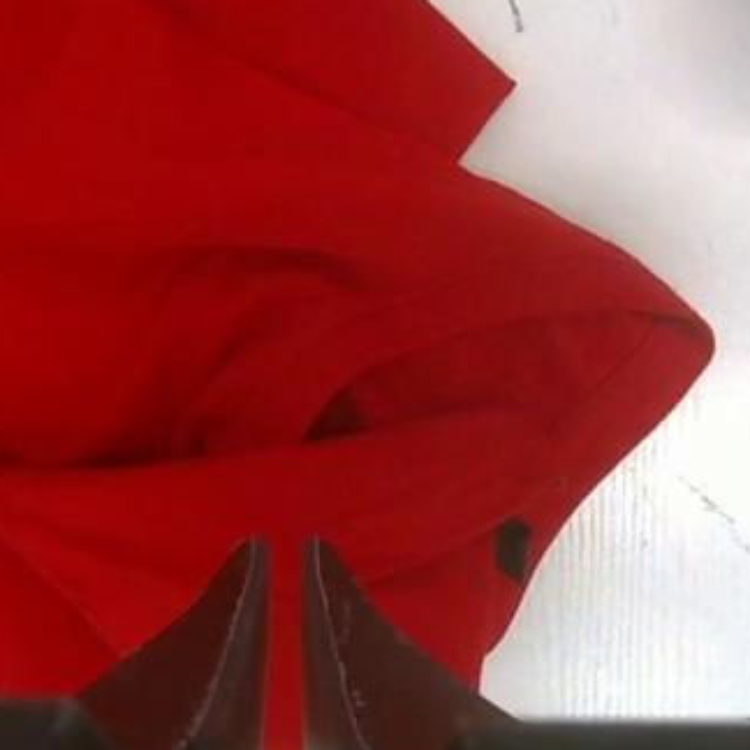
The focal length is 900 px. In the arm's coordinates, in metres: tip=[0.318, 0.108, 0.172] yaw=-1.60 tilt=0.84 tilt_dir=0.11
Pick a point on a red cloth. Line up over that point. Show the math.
Red cloth: pixel (21, 244)
Going straight down, the gripper lands at: (341, 490)
Gap right in the image ≈ -0.111 m
Gap up in the image ≈ 0.080 m
Image right, in the arm's axes = (cos(yaw), sin(yaw)) = (cos(-1.60), sin(-1.60)) = (-0.029, -1.000)
Image up, in the arm's axes = (-sin(yaw), cos(yaw)) = (1.000, -0.029)
Move = gap right · image right + gap up · image up = -0.111 · (-0.029, -1.000) + 0.080 · (1.000, -0.029) = (0.083, 0.109) m
Goal = tip + move = (0.318, 0.108) + (0.083, 0.109) = (0.401, 0.217) m
Distance to move = √(0.083² + 0.109²) = 0.137 m
Lined up already (within 0.02 m)? 0.137 ≥ 0.02, so no
